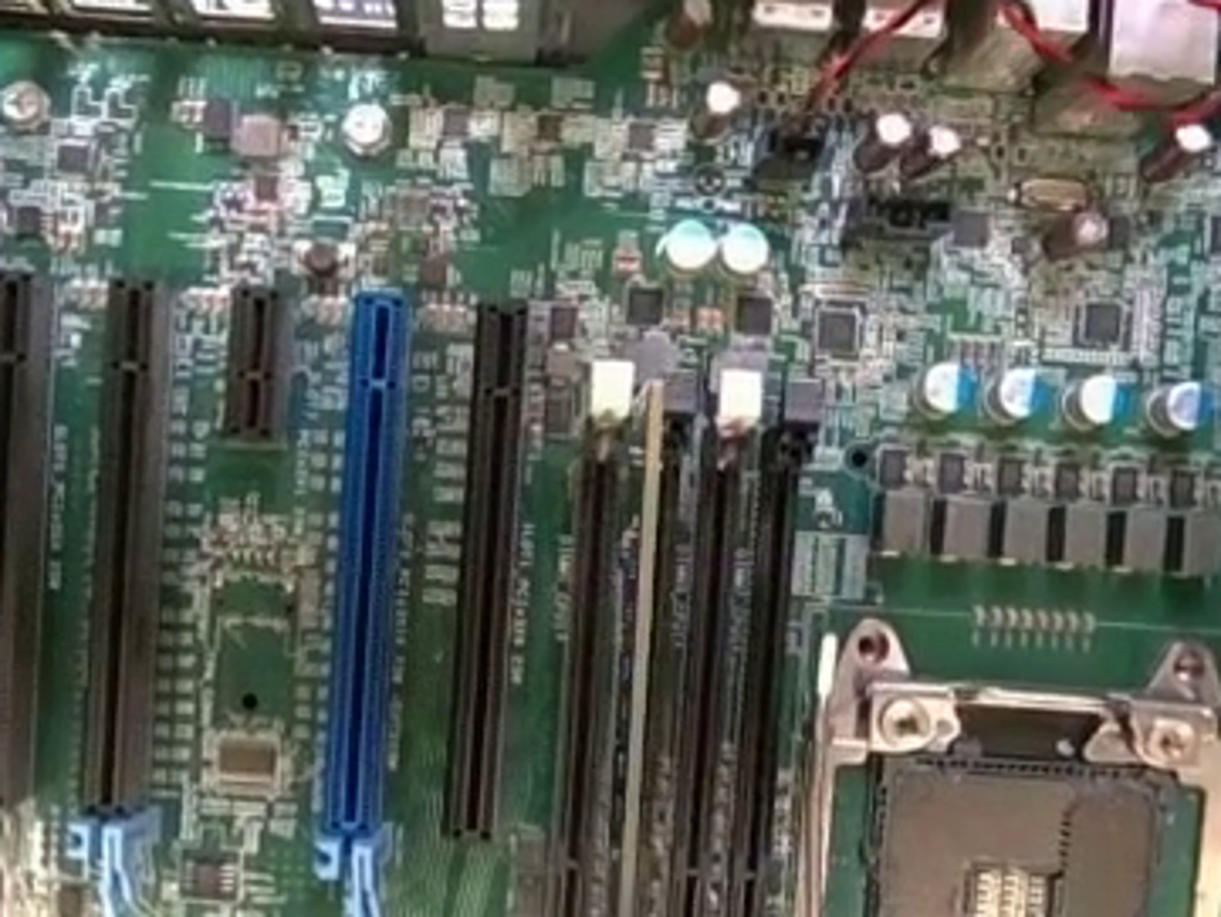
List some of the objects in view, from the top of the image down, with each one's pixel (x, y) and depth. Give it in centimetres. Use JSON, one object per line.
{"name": "black expansion slot", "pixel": [136, 360], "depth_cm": 21.6}
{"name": "black expansion slot", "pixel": [255, 384], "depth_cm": 21.7}
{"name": "black expansion slot", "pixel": [485, 617], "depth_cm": 22.3}

